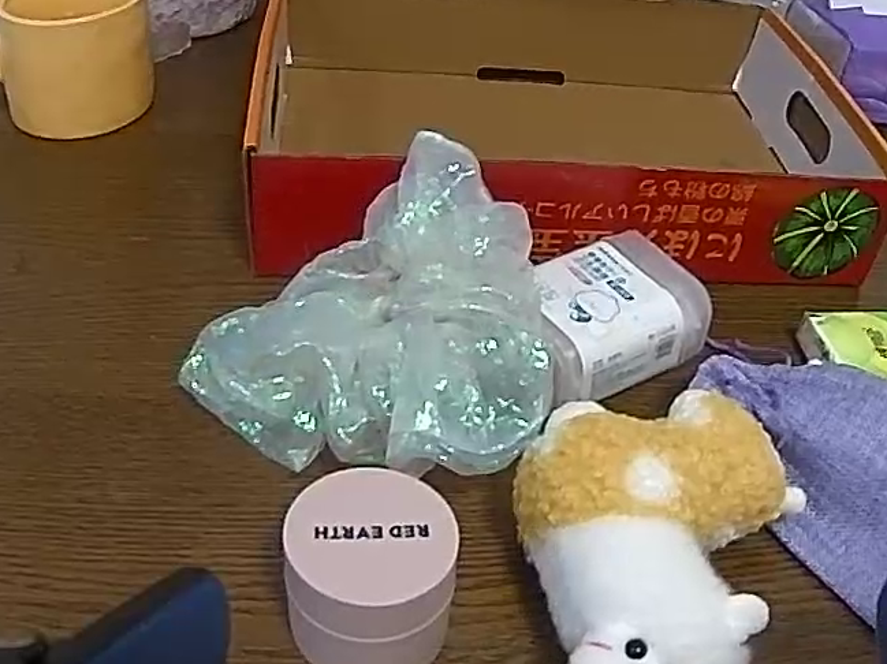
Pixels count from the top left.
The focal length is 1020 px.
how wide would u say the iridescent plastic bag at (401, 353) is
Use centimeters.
Approximately 13.1 centimeters.
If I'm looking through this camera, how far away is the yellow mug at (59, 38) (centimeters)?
Approximately 50.4 centimeters.
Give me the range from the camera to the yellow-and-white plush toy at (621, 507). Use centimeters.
Approximately 33.2 centimeters.
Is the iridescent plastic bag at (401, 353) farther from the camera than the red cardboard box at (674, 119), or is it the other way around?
The red cardboard box.
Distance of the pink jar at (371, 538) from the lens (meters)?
Approximately 0.307 meters.
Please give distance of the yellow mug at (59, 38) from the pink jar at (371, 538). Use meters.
Approximately 0.371 meters.
